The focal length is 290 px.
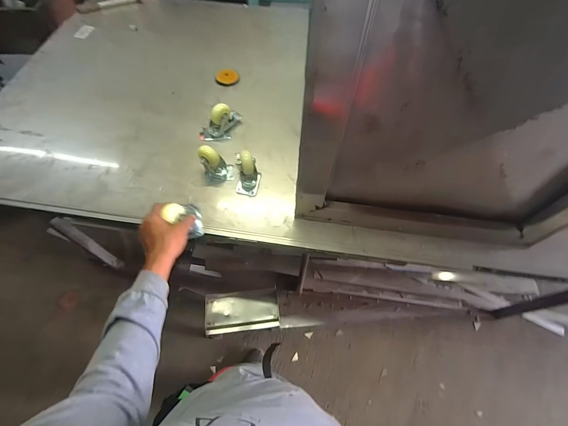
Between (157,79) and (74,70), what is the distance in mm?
282

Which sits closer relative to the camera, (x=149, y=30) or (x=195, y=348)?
(x=149, y=30)

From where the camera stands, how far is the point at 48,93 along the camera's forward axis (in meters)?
0.98

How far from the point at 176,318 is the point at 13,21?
1545 millimetres

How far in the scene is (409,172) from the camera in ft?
2.31

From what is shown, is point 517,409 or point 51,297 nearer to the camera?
point 517,409

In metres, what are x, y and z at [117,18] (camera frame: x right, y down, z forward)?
(-0.696, -0.816, 1.208)

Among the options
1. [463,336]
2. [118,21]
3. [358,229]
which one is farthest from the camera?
[463,336]

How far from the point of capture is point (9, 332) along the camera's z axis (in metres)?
1.44

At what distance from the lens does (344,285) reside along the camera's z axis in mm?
1450

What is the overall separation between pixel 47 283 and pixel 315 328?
4.471 ft

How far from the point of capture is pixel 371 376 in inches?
50.57

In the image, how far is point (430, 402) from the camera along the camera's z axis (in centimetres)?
124.2

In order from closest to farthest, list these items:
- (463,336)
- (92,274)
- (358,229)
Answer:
(358,229) < (463,336) < (92,274)

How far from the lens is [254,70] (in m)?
1.14

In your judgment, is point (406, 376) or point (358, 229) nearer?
point (358, 229)

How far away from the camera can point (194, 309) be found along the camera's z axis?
1.42 meters

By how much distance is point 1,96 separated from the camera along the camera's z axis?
0.97 metres

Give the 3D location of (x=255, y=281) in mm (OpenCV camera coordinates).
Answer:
(-144, 353, 1479)

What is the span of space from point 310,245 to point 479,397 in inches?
44.03

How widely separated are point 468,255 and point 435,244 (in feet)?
0.29

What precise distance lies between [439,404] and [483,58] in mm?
1359

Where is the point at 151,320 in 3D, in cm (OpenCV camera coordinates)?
(-20.8, 16.8, 45.2)
